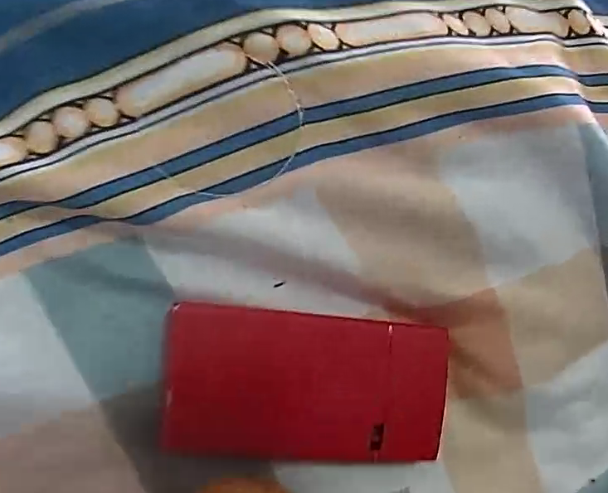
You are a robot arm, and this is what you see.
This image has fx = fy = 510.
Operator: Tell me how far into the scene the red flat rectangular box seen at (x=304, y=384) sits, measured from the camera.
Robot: 10.9 centimetres
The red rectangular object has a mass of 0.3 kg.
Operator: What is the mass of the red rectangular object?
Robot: 0.3 kg
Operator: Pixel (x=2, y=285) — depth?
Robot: 9.9 centimetres
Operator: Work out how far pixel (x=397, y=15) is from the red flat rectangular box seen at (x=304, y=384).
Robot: 9.2 centimetres
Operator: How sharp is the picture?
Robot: The picture is somewhat soft and lacks fine detail.
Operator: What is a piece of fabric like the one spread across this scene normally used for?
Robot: Fabric like this is normally used to cover a surface such as a bed or a table.
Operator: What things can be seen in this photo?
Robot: A flat red rectangular object and a thin pale loop of string or wire are lying on a patterned cloth.
